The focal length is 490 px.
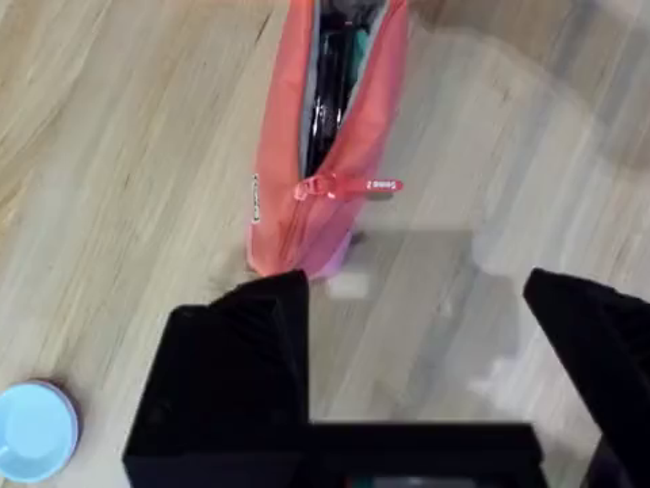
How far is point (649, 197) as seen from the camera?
0.40 meters

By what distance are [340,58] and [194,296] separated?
0.738ft

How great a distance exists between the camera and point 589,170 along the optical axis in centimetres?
40.2

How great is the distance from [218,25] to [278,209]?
0.20 m

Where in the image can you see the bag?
[329, 122]

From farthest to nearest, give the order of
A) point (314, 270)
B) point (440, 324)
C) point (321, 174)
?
point (440, 324), point (314, 270), point (321, 174)

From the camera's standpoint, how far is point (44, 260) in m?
0.42

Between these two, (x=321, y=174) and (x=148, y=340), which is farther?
(x=148, y=340)

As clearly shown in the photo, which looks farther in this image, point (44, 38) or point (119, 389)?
point (44, 38)

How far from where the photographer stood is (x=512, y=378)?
1.293 feet

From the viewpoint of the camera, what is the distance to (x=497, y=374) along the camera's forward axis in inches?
15.55

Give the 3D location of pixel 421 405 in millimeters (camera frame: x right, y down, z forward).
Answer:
(77, 129, 396)

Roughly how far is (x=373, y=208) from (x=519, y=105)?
0.474 feet

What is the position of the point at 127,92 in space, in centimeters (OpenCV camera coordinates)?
(-17.3, -13.2, 42.8)

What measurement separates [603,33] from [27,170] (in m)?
0.50

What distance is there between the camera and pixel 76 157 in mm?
426

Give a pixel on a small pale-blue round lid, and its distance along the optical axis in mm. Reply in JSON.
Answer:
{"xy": [29, 433], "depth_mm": 401}

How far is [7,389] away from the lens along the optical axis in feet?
1.30

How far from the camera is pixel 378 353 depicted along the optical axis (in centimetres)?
40.1
